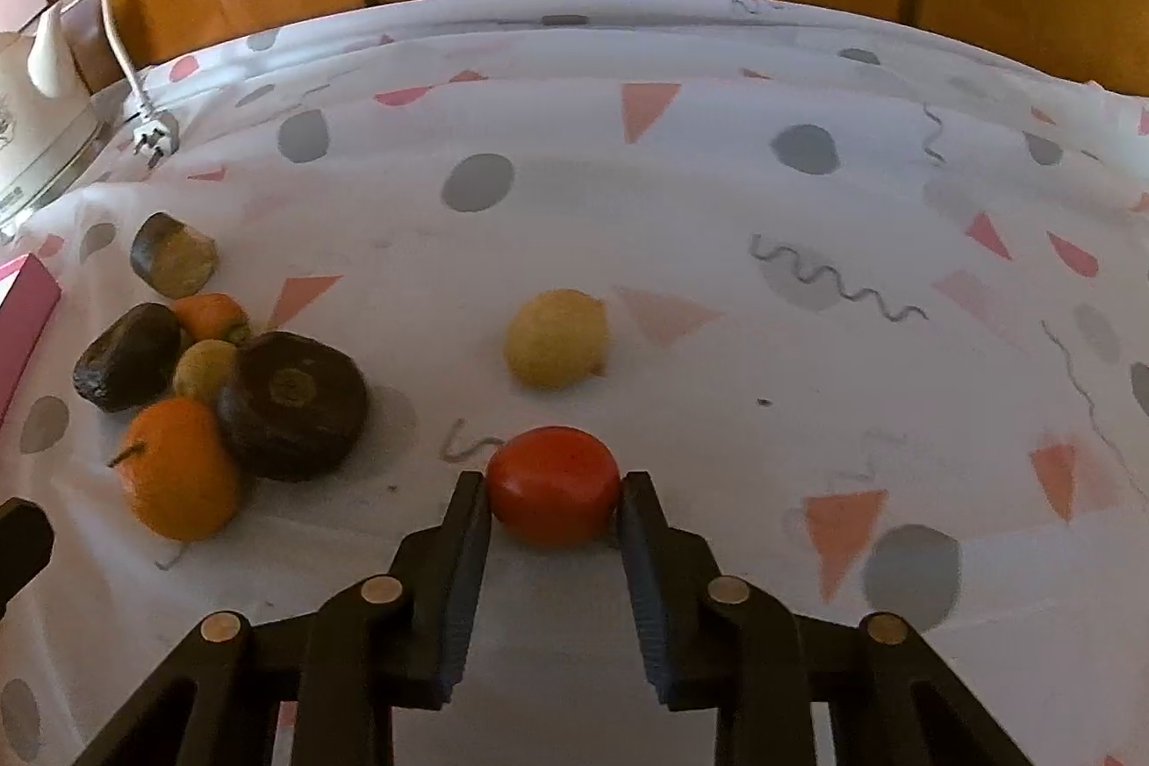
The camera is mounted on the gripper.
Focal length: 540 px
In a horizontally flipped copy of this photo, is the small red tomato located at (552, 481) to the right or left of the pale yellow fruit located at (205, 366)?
left

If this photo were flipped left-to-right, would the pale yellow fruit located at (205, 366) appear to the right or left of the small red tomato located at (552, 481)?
right

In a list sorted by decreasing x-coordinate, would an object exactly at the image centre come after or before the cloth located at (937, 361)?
after

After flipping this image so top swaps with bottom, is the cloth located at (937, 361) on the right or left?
right

